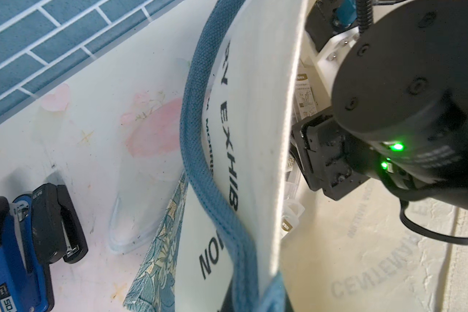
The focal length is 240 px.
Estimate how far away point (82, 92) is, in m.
0.411
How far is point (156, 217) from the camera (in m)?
0.336
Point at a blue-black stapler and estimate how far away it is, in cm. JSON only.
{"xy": [29, 233], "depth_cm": 33.1}
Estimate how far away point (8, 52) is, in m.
0.377
